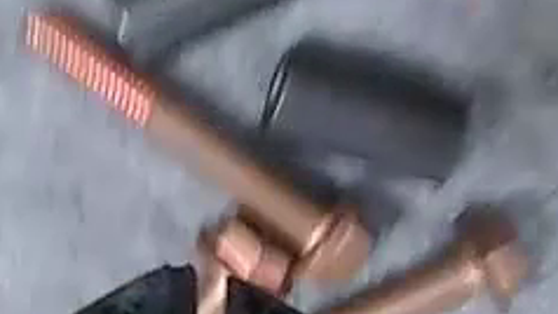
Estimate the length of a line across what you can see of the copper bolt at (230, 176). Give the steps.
True span: about 7.3 cm
Endpoints: (25, 33), (360, 266)
Apparent span = sqrt((360 - 25)^2 + (266 - 33)^2) = 408 px
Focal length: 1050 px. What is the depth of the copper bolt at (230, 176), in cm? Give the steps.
Depth = focal length * true span / apparent span = 1050 * 7.3 / 408 = 18.8 cm
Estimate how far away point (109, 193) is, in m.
0.203
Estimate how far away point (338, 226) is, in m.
0.191
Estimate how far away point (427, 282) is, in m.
0.199
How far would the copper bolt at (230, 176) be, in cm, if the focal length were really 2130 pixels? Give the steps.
Depth = focal length * true span / apparent span = 2130 * 7.3 / 408 = 38.1 cm
